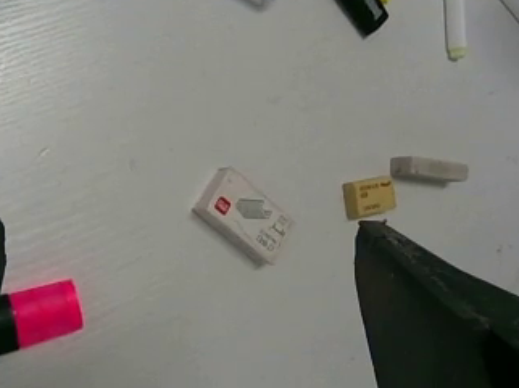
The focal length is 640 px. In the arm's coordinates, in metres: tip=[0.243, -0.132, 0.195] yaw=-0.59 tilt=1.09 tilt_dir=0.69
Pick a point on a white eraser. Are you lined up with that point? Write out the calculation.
White eraser: at (231, 205)
Spot straight below the gripper: (6, 238)
Offset right in the picture ≈ 0.119 m
Offset up in the picture ≈ 0.020 m
Picture right, in the arm's axes = (cos(yaw), sin(yaw)) = (cos(-0.59), sin(-0.59)) = (0.831, -0.556)
Picture up, in the arm's axes = (-sin(yaw), cos(yaw)) = (0.556, 0.831)
Move = offset right × picture right + offset up × picture up = 0.119 × (0.831, -0.556) + 0.020 × (0.556, 0.831) = (0.110, -0.050) m
New position = tip + move = (0.243, -0.132) + (0.110, -0.050) = (0.353, -0.182) m
Distance to move = √(0.110² + (-0.050)²) = 0.121 m
Lined up (within 0.02 m)? 0.121 ≥ 0.02, so no
